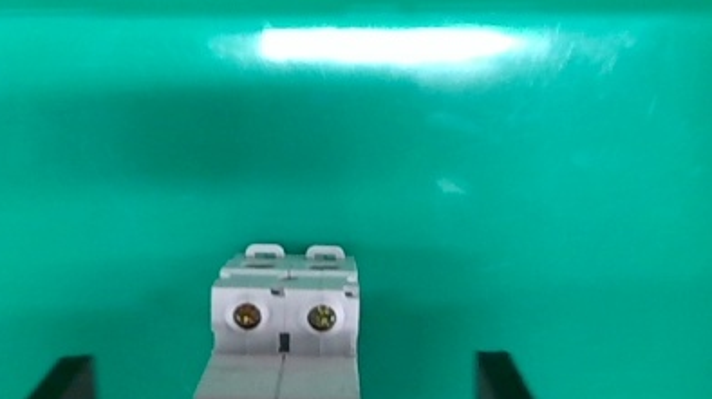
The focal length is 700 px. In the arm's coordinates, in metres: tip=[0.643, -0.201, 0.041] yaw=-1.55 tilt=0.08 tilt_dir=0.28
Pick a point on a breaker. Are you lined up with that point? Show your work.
Breaker: pixel (277, 398)
Where the gripper would land: (285, 370)
Error right in the image ≈ -0.001 m
Error up in the image ≈ -0.001 m
Image right, in the arm's axes = (cos(yaw), sin(yaw)) = (cos(-1.55), sin(-1.55)) = (0.021, -1.000)
Image up, in the arm's axes = (-sin(yaw), cos(yaw)) = (1.000, 0.021)
Move = error right × image right + error up × image up = -0.001 × (0.021, -1.000) + (-0.001) × (1.000, 0.021) = (-0.001, 0.001) m
New position = tip + move = (0.643, -0.201) + (-0.001, 0.001) = (0.642, -0.200) m
Distance to move = √((-0.001)² + 0.001²) = 0.001 m
Lined up (within 0.02 m)? 0.001 < 0.02, so yes
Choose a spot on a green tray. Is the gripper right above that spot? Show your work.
Green tray: pixel (593, 139)
Where the gripper would land: (285, 370)
Error right in the image ≈ 0.088 m
Error up in the image ≈ 0.049 m
Image right, in the arm's axes = (cos(yaw), sin(yaw)) = (cos(-1.55), sin(-1.55)) = (0.021, -1.000)
Image up, in the arm's axes = (-sin(yaw), cos(yaw)) = (1.000, 0.021)
Move = error right × image right + error up × image up = 0.088 × (0.021, -1.000) + 0.049 × (1.000, 0.021) = (0.051, -0.087) m
New position = tip + move = (0.643, -0.201) + (0.051, -0.087) = (0.694, -0.288) m
Distance to move = √(0.051² + (-0.087)²) = 0.101 m
Lined up (within 0.02 m)? 0.101 ≥ 0.02, so no
